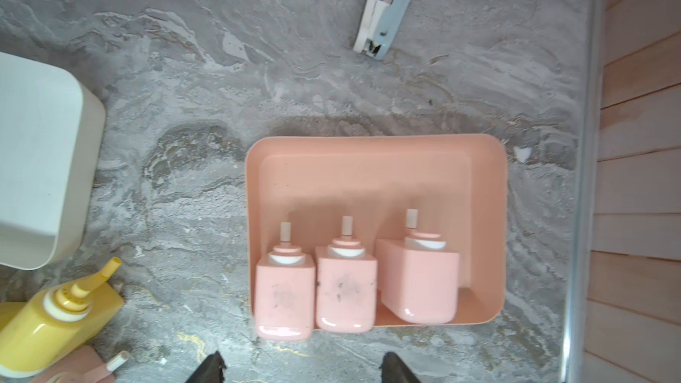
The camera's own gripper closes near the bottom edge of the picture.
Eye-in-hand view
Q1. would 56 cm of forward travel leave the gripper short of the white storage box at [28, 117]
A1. No

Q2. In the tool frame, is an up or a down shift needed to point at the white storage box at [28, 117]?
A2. up

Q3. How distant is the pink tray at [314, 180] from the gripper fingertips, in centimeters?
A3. 22.5

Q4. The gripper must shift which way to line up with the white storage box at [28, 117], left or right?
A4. left

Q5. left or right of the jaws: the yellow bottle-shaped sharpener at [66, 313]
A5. left

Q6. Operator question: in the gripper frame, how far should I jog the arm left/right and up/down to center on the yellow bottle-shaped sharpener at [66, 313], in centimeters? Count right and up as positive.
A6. [-20.7, -7.5]

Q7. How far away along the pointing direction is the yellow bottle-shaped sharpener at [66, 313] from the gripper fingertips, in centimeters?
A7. 10.1

